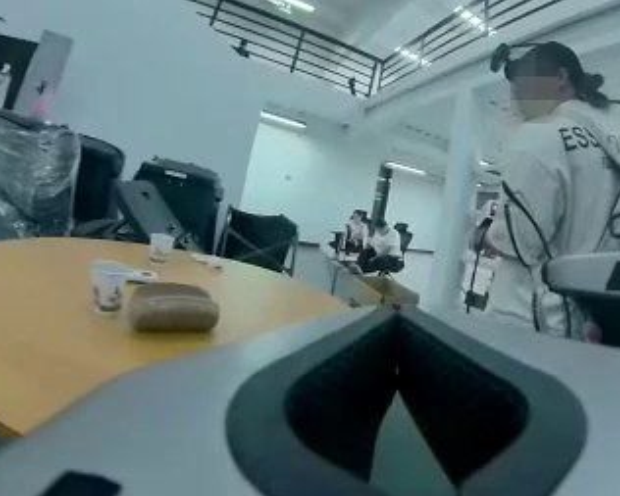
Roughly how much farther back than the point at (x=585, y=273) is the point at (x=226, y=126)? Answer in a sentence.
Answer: The point at (x=226, y=126) is farther from the camera than the point at (x=585, y=273) by 2.50 metres.
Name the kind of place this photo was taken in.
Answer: An indoor workspace with an upper railing
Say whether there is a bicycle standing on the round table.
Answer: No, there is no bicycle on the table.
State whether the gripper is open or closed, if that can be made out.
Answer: Can't tell from this view
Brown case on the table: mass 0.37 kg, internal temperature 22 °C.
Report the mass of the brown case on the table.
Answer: 0.37 kg
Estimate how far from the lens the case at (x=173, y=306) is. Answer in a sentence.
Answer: The case at (x=173, y=306) is at a depth of 0.57 metres.
